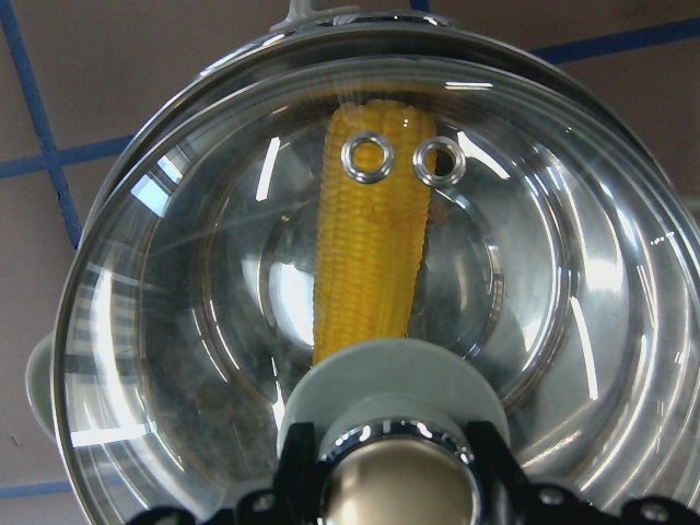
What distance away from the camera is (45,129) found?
313 mm

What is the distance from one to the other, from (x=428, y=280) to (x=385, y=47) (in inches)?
5.46

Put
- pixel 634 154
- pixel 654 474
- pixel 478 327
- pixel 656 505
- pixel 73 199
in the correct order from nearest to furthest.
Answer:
pixel 656 505, pixel 634 154, pixel 654 474, pixel 478 327, pixel 73 199

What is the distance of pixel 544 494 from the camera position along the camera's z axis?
0.110 meters

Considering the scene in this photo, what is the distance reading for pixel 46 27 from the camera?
0.973ft

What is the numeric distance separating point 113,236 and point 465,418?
139 mm

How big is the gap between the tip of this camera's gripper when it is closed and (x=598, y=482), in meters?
0.104

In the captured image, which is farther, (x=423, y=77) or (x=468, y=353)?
(x=468, y=353)

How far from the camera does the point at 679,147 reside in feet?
0.948

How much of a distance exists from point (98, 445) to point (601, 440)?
204 millimetres

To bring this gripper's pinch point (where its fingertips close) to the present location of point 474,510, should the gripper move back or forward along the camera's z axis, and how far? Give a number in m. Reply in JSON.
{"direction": "back", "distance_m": 0.036}

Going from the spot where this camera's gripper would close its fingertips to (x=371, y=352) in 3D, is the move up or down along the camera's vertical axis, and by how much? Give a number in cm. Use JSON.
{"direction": "up", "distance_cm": 3.2}

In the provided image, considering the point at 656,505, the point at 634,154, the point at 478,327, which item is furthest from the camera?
the point at 478,327

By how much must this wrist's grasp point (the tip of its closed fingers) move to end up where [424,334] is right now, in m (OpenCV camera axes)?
(0.027, -0.019, 0.120)

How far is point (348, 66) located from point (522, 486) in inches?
5.39

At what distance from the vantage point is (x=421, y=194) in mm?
224

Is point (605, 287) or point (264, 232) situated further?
point (264, 232)

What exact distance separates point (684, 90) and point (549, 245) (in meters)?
0.134

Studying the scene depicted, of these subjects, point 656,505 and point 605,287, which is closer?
point 656,505

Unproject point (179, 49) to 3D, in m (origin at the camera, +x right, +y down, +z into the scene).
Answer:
(-0.103, -0.122, 0.294)

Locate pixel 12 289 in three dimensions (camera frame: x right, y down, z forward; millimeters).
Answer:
(-235, 21, 344)

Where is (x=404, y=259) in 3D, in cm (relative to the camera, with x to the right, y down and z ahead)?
(2.2, 0.0, 23.2)

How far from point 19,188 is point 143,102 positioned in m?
0.104

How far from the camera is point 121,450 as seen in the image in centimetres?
20.8

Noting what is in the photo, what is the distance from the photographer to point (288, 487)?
0.118 m

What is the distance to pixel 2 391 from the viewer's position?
366 mm

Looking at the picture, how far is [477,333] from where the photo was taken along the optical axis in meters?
0.276
